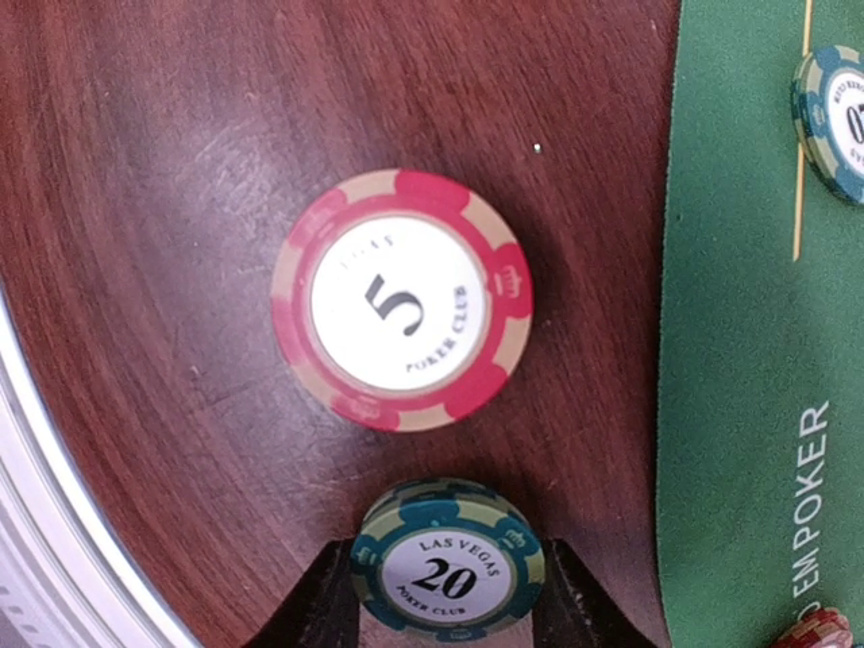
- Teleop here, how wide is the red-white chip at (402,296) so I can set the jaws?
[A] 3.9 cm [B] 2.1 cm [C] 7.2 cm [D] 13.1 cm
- A
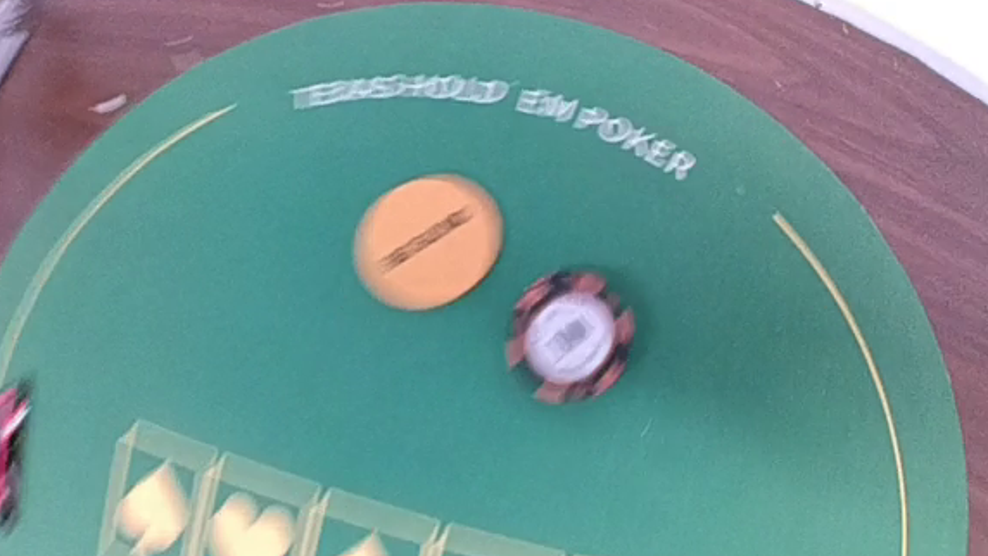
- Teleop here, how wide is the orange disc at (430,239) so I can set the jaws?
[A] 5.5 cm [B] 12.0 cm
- A
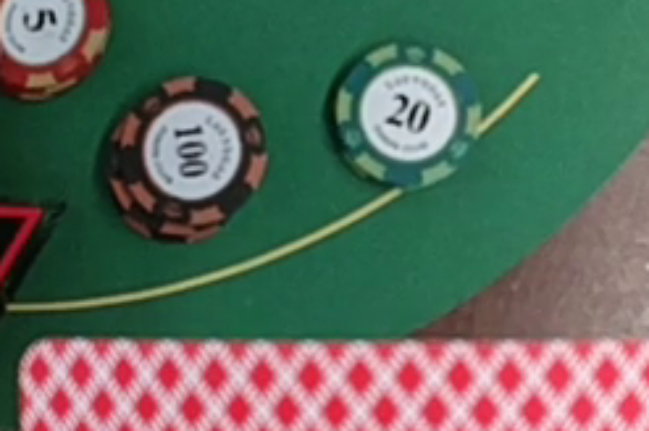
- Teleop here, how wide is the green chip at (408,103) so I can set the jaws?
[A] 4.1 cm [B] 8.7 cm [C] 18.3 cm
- A
